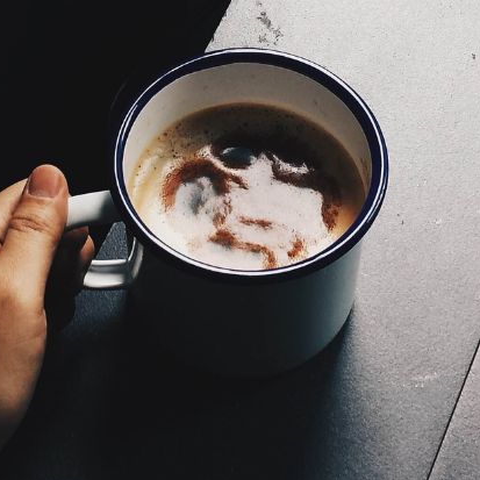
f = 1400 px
check: width of the white enamel mug at <227, 294> < 5 inches? (yes/no)
Answer:
yes
need width of the blue rim of mug at <291, 65>
(in inches) Use a full sentence.
Answer:
To fit around the blue rim of mug at <291, 65>, the fingers should spread 3.3 inches.
What's the camera depth reading for the white enamel mug at <227, 294> in inches? Use a full sentence.
Answer:
The z-distance from the camera to the white enamel mug at <227, 294> is 16.9 inches.
Camera distance of the blue rim of mug at <291, 65> in inches? Use a full sentence.
Answer:
From where the picture was taken, the blue rim of mug at <291, 65> is about 17.6 inches away.
